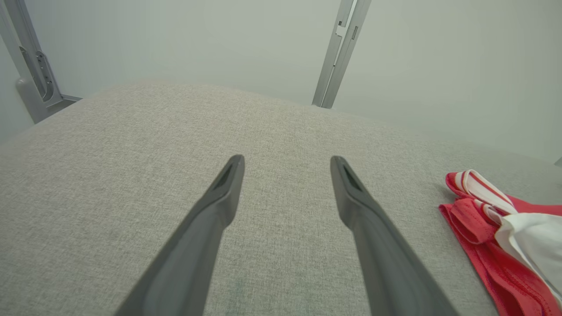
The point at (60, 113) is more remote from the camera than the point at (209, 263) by 23 centimeters.
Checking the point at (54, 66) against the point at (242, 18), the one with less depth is the point at (242, 18).
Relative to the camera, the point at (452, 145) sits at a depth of 41 centimeters.
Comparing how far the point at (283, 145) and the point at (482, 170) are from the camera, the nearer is the point at (283, 145).
